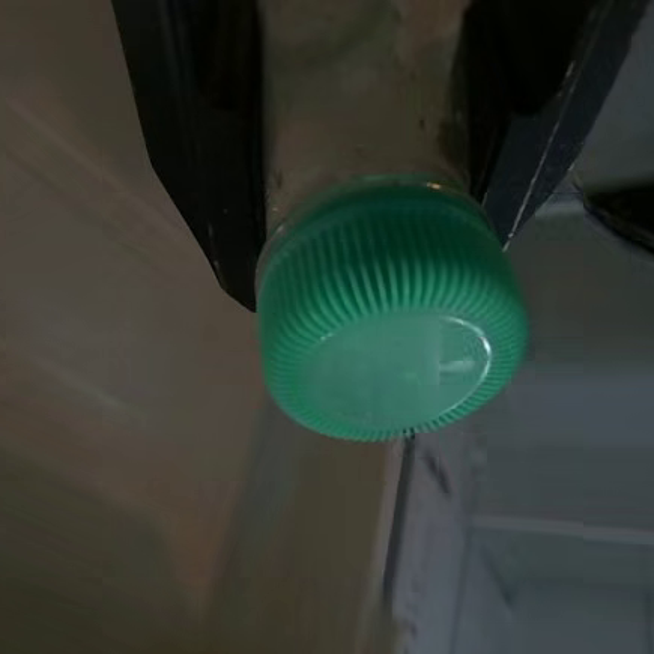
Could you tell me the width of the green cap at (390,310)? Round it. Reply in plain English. The real width of the green cap at (390,310) is roughly 3 centimeters.
